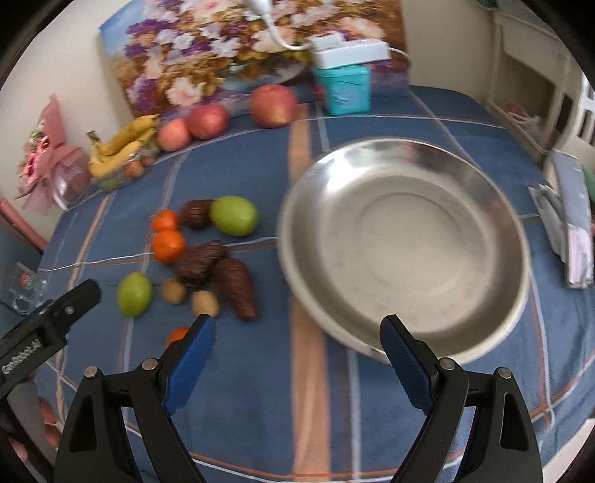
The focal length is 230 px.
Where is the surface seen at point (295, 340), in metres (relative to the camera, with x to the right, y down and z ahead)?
(-0.001, 0.067, 0.169)

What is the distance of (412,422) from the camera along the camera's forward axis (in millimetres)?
116

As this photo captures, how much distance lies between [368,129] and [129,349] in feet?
1.35

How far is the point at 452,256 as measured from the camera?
6.77 inches

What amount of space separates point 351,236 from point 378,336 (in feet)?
0.31

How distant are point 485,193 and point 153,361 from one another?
0.29 meters

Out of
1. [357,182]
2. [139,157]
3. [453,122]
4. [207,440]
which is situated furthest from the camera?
[139,157]

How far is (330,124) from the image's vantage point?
0.974 ft

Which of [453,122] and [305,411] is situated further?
[453,122]

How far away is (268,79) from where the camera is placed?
1.063 ft

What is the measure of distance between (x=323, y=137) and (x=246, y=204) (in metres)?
0.15

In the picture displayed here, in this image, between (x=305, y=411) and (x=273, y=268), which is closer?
(x=305, y=411)

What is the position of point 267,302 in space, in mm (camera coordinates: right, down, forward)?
(-24, 40, 188)

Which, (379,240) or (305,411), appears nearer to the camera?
(305,411)

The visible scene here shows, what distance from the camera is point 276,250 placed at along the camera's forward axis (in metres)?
0.21

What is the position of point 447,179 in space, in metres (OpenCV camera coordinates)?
(0.168, -0.085, 0.203)

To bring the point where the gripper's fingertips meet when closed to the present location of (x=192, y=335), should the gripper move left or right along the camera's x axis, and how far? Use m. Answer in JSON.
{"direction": "left", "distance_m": 0.045}

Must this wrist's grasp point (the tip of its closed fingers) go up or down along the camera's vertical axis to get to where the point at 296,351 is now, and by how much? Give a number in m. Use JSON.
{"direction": "down", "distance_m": 0.037}

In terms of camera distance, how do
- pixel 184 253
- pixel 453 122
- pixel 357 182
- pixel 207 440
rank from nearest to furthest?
pixel 207 440, pixel 184 253, pixel 357 182, pixel 453 122

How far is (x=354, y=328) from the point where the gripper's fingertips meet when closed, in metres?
0.04

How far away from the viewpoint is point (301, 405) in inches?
5.56

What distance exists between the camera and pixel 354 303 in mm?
172

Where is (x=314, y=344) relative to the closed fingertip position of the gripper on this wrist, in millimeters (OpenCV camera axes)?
(13, 32, 35)

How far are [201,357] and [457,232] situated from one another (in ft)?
0.76

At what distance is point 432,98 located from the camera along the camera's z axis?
31.8cm

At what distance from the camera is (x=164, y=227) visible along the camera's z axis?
0.769 ft

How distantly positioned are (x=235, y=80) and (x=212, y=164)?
19.2 centimetres
